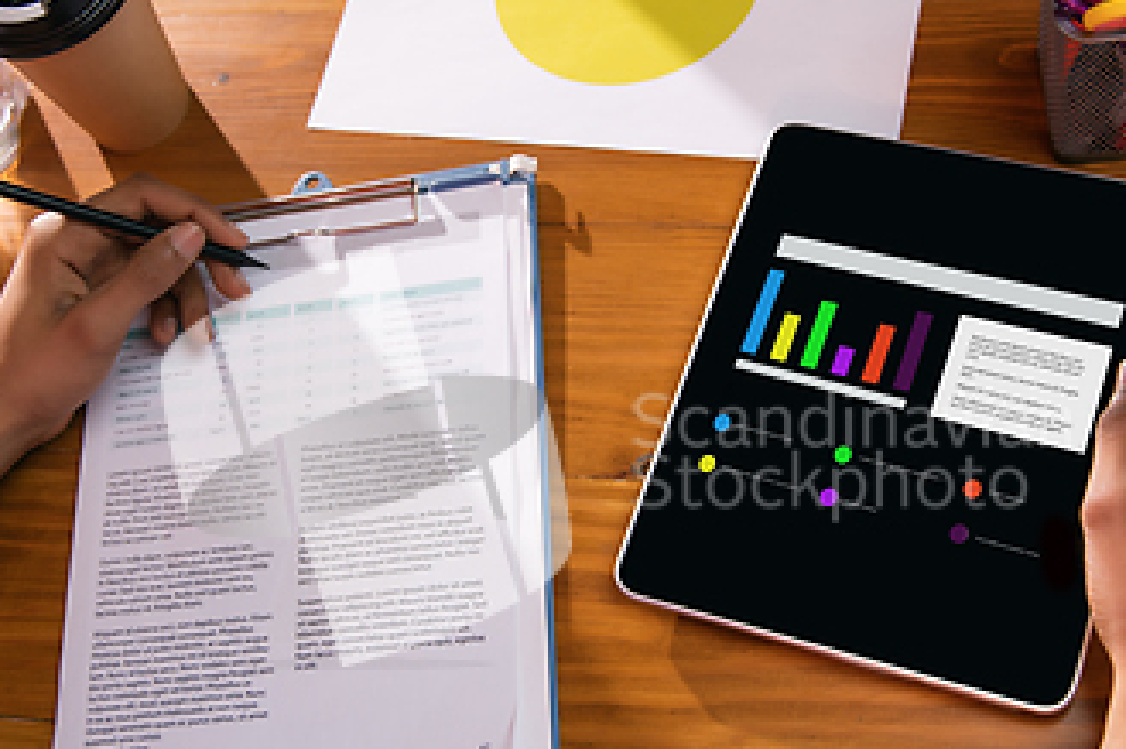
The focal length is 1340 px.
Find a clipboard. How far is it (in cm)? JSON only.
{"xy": [323, 535], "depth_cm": 57.2}
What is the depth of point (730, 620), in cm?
53.1
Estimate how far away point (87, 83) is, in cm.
63.6
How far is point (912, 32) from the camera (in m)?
0.64
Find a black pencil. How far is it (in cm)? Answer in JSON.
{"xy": [63, 206], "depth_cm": 60.6}
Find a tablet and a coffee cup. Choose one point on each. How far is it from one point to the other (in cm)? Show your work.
Tablet: pixel (905, 408), depth: about 54.5 cm
Coffee cup: pixel (73, 18), depth: about 59.8 cm
Offset in the image plane: about 39.7 cm
Depth offset = 59.8 - 54.5 = 5.3 cm
Distance = sqrt(offset in the image plane^2 + depth offset^2) = sqrt(39.7^2 + 5.3^2) = 40.1 cm
